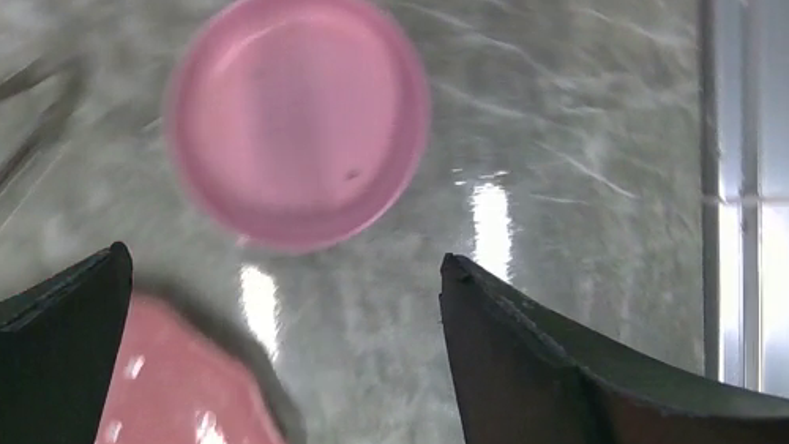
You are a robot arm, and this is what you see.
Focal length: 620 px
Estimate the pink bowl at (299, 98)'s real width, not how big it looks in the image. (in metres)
0.11 m
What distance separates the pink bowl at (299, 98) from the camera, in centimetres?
28 cm
